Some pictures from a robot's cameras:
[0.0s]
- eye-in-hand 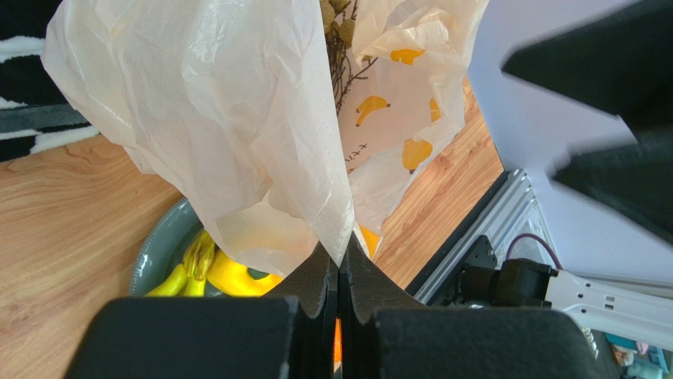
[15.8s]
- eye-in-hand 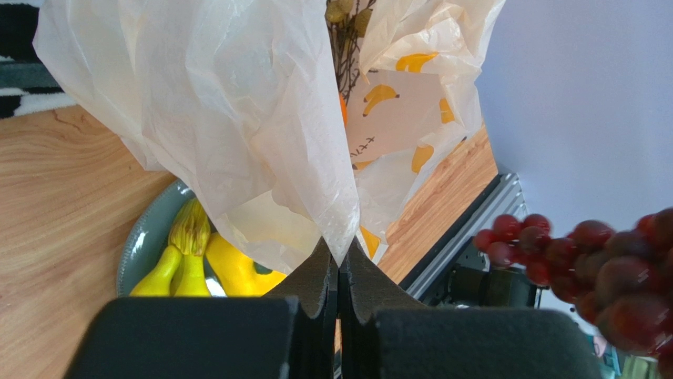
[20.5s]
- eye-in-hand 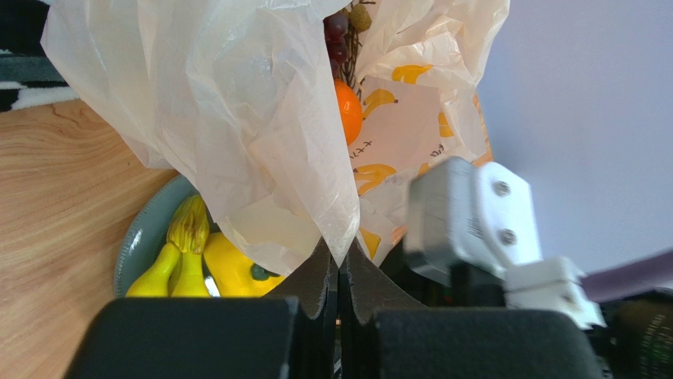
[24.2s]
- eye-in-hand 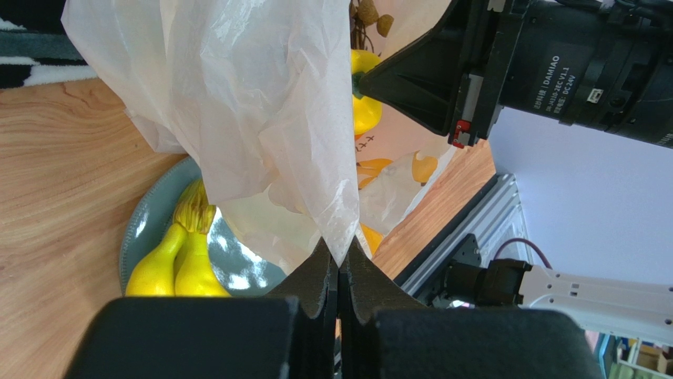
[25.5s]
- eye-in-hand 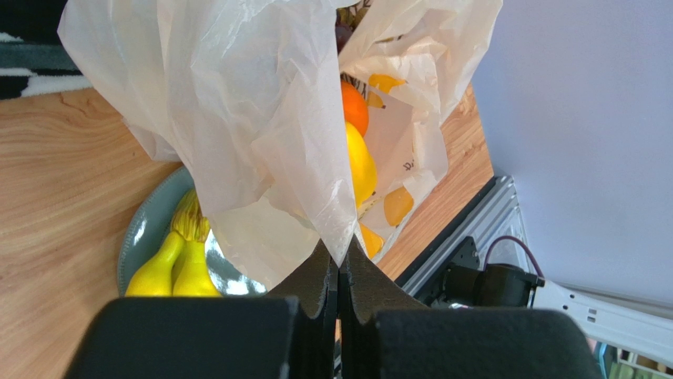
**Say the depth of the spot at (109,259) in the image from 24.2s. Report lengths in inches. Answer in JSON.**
{"answer_in": 11.1}

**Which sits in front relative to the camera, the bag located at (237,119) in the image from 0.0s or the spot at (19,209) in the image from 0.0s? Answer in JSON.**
{"answer": "bag located at (237,119) in the image from 0.0s"}

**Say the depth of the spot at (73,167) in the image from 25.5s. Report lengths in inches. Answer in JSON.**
{"answer_in": 10.6}

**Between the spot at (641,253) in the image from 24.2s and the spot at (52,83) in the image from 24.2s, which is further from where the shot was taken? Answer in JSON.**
{"answer": "spot at (641,253) in the image from 24.2s"}

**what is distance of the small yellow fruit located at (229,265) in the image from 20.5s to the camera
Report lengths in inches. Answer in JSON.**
{"answer_in": 10.1}

